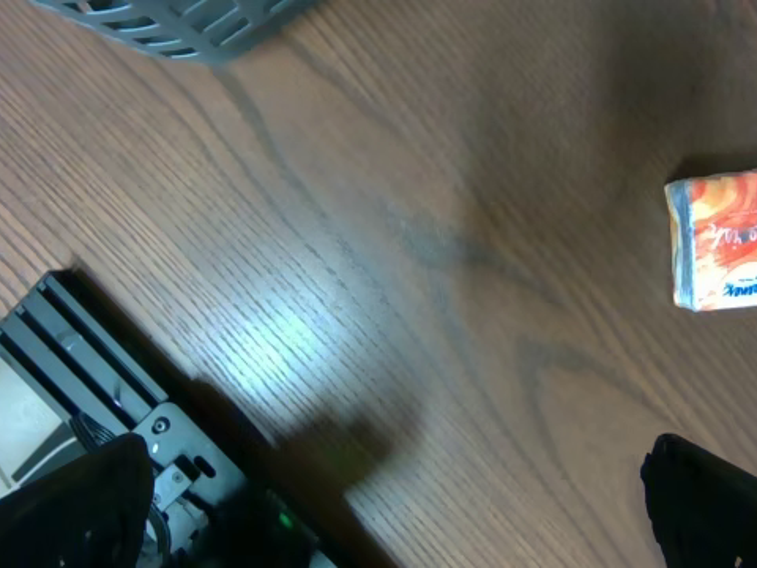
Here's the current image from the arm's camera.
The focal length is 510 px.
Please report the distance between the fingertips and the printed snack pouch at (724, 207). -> Looks like 10.2 inches.
